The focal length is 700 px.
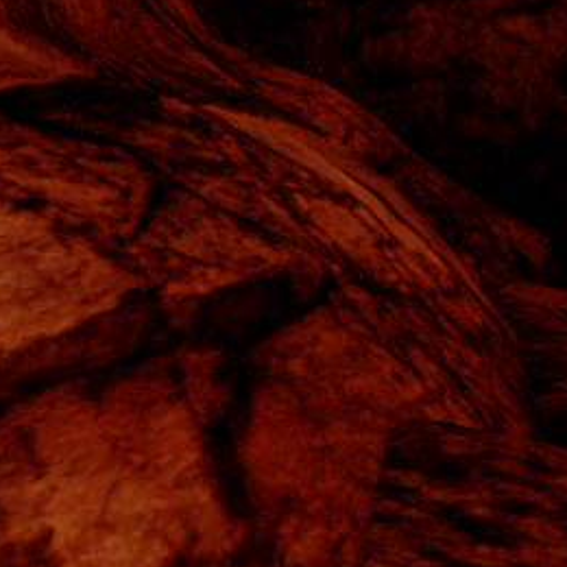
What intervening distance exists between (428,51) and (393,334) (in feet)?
26.1

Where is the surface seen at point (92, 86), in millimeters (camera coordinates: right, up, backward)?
(-1333, 1306, -4858)

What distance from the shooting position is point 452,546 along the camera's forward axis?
243 cm

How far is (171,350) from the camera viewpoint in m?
2.83

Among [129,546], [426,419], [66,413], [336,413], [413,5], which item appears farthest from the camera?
[413,5]

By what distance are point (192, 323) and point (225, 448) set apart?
26.0 inches

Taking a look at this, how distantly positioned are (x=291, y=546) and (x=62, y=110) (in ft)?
10.0

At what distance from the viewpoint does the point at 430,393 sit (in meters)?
3.56

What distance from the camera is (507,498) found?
8.41ft

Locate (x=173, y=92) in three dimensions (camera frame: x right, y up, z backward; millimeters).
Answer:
(-854, 1353, -5335)

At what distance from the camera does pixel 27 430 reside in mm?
2310

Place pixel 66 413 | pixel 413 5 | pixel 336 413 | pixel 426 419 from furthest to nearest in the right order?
pixel 413 5 > pixel 426 419 > pixel 336 413 > pixel 66 413

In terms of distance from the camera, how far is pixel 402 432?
120 inches

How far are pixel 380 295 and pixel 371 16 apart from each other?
7.60m

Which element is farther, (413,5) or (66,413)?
(413,5)

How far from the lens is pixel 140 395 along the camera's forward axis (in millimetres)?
2590

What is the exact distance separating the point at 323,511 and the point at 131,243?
1544 millimetres

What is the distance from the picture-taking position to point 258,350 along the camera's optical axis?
3.07 meters

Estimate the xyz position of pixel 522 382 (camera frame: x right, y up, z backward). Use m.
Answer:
(1.55, -0.71, -4.95)

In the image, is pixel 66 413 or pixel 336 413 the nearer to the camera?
pixel 66 413

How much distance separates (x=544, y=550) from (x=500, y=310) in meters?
4.36

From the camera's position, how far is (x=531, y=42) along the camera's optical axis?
10.4m

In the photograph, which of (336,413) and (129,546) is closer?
(129,546)
